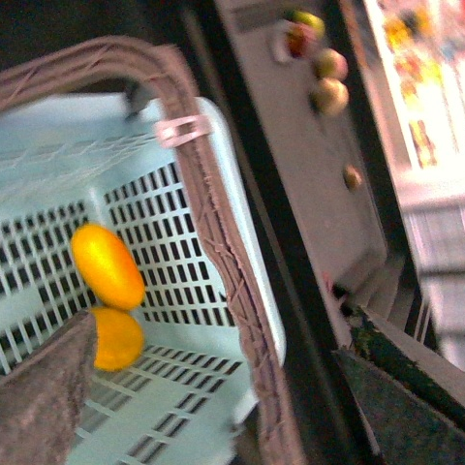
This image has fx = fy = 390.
**Question:** Is the lemon less than 30 inches from the gripper's fingertips? (Y/N)
**Answer:** Y

**Question:** Is the mango less than 20 inches from the gripper's fingertips? (Y/N)
**Answer:** Y

**Question:** Is the handle less than 4.6 inches from the gripper's fingertips? (Y/N)
**Answer:** Y

